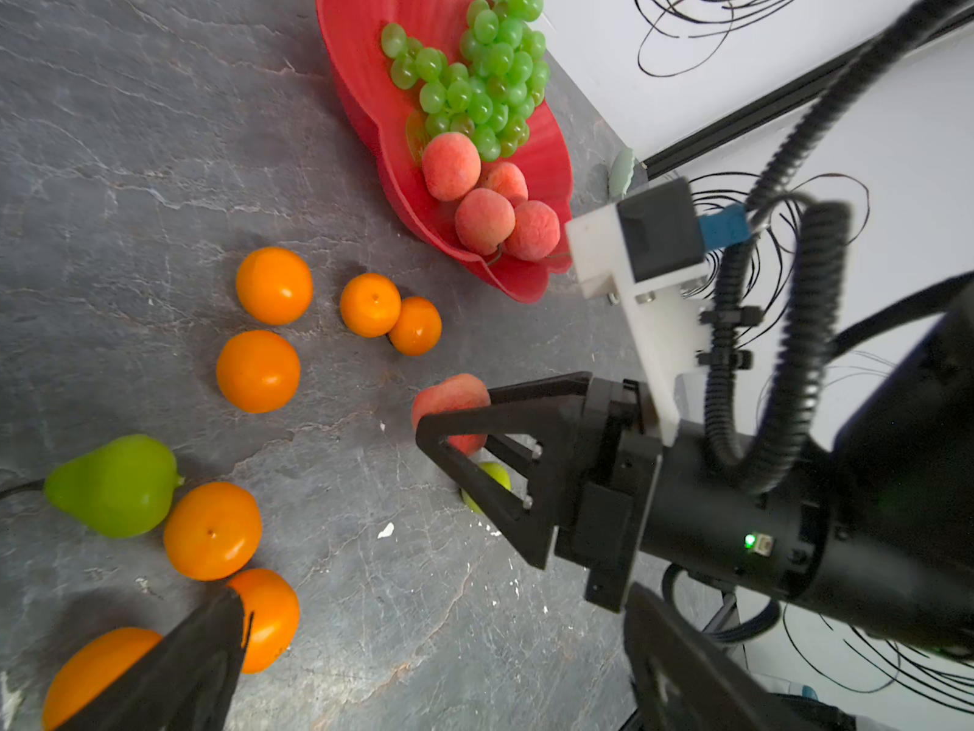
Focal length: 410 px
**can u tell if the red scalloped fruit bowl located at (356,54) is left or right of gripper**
left

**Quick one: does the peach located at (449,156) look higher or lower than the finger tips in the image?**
higher

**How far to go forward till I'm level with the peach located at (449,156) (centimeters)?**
24.3 centimeters

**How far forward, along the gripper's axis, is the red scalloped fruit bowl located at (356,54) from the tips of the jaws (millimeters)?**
249 millimeters

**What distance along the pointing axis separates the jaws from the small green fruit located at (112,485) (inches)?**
1.4 inches

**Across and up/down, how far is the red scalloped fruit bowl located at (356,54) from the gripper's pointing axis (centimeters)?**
left by 4.9 centimeters, up by 13.7 centimeters

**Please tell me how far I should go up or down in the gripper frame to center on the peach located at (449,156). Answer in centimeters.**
up by 8.4 centimeters

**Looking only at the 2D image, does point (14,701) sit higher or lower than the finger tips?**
lower

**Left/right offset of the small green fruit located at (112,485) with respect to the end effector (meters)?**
left by 0.100 meters

